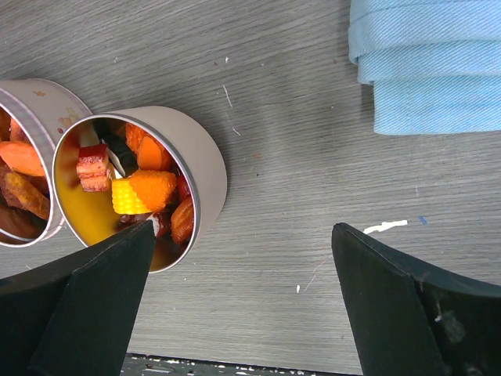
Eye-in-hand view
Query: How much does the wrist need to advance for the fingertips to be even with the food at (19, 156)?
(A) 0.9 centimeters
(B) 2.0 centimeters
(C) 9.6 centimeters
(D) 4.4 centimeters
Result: C
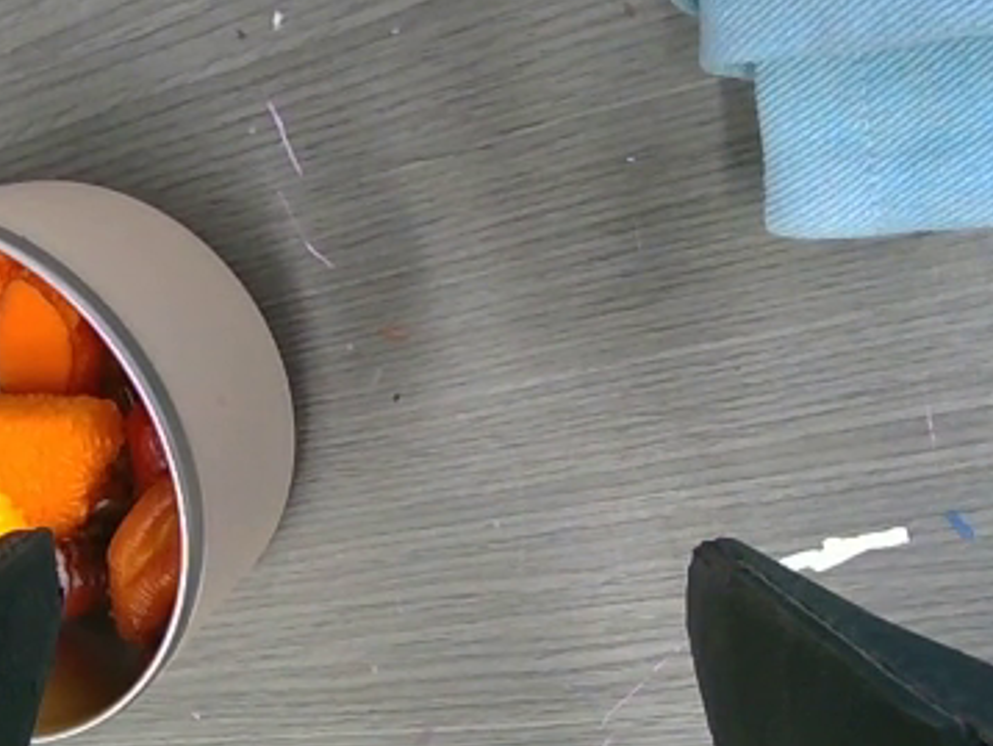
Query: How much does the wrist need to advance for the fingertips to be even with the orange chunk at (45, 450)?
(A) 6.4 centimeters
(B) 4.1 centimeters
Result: A
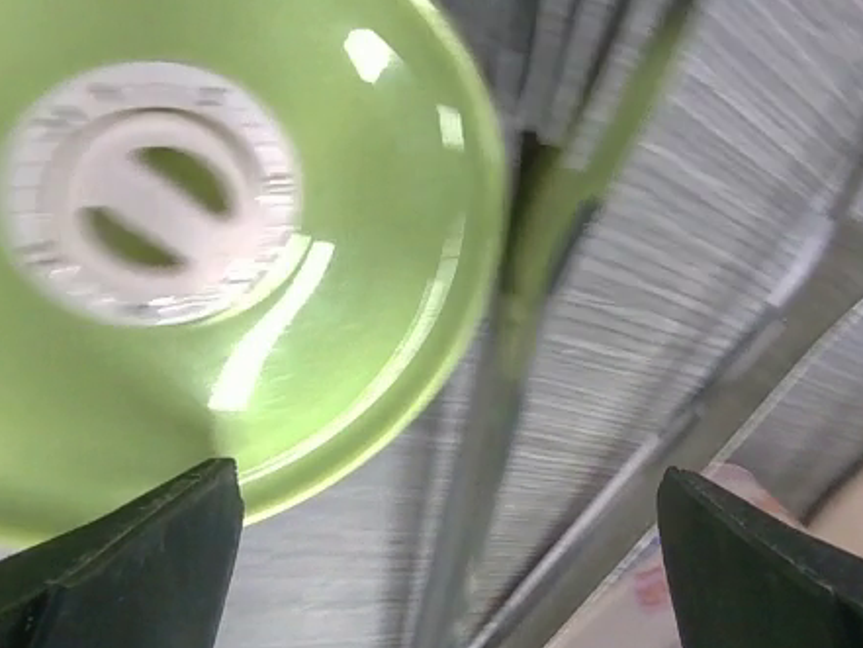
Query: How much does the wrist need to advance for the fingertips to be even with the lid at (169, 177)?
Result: 2.3 centimeters
